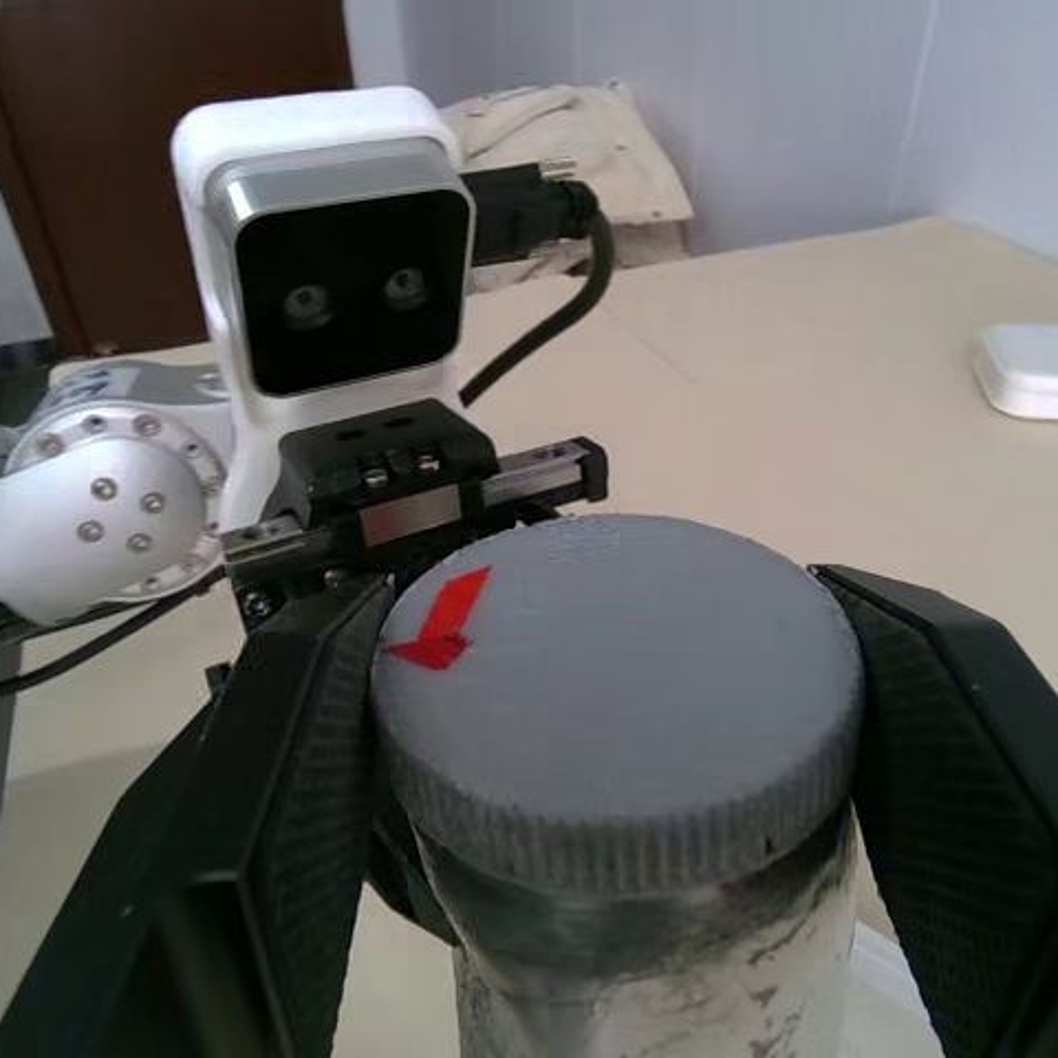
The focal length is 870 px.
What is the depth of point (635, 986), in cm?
7.6
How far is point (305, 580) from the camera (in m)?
0.147
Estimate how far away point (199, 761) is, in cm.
6.4
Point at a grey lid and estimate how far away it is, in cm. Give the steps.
Position in the image: (640, 728)
Edge pixels: (375, 705), (860, 705)
Apparent size = 860 − 375 = 485 px
Real size ≈ 4.4 cm
Distance from the camera = focal length × real size / apparent size = 870 × 4.4 / 485 = 7.9 cm
